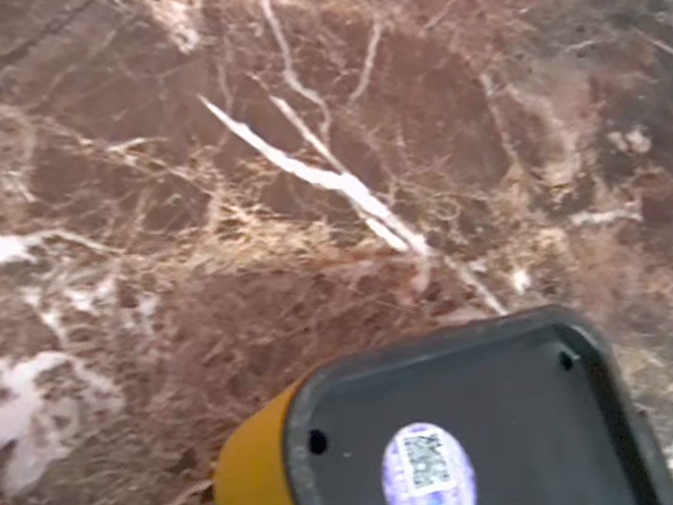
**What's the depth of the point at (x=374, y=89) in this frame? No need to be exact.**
23 centimetres.

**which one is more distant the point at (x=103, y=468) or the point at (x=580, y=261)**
The point at (x=580, y=261).

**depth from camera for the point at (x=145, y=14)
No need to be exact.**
20 centimetres.

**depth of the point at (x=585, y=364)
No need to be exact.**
17 centimetres.

